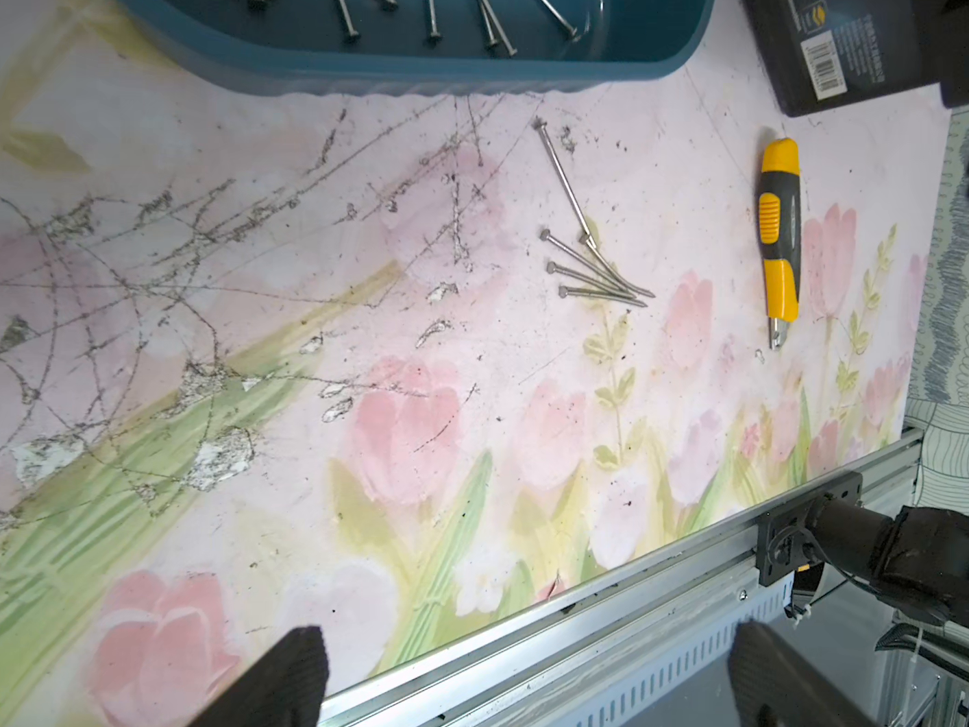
* **gripper advance needed to reach the nail at column 566, row 291:** 21 centimetres
* **the nail at column 566, row 291 L-R distance from jaws:** 2 centimetres to the right
* **finger alignment to the yellow-and-black utility knife at column 780, row 171:** 19 centimetres to the right; 7 centimetres up
* **Cam view up-or-down from the gripper axis for the nail at column 566, row 291:** Up
